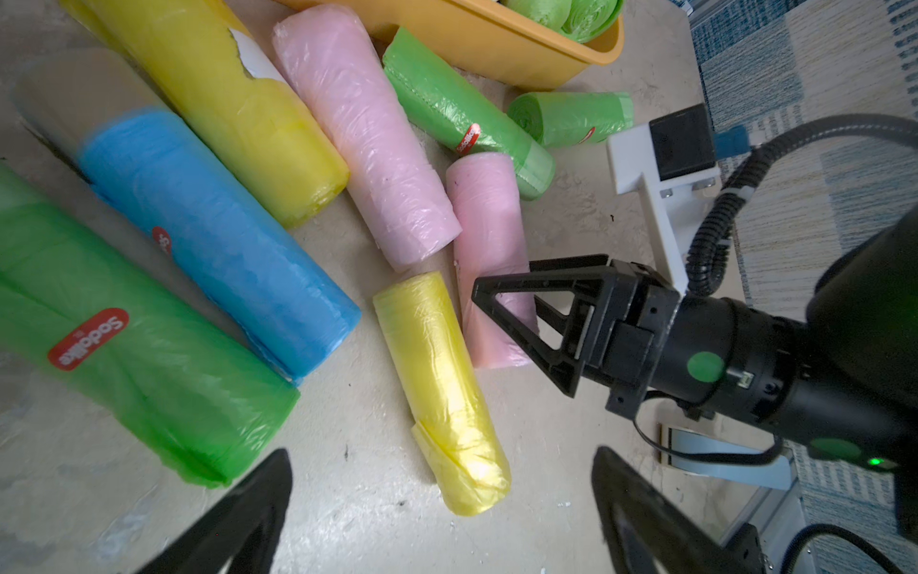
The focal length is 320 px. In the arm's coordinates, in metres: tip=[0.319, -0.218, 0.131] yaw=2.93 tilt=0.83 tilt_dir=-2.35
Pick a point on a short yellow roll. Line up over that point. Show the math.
Short yellow roll: at (438, 367)
Where the gripper would land: (348, 405)
Offset right in the picture ~ 0.038 m
Offset up in the picture ~ 0.020 m
Picture right, in the arm's axes = (cos(yaw), sin(yaw)) = (cos(2.93), sin(2.93)) = (-0.978, 0.210)
Picture up, in the arm's axes = (-sin(yaw), cos(yaw)) = (-0.210, -0.978)
Move = offset right * picture right + offset up * picture up = 0.038 * (-0.978, 0.210) + 0.020 * (-0.210, -0.978) = (-0.041, -0.012) m
Goal = tip + move = (0.319, -0.218) + (-0.041, -0.012) = (0.278, -0.230) m
Length of the move = sqrt((-0.041)**2 + (-0.012)**2) = 0.043 m
Lined up before the move (within 0.02 m)? 0.043 >= 0.02, so no
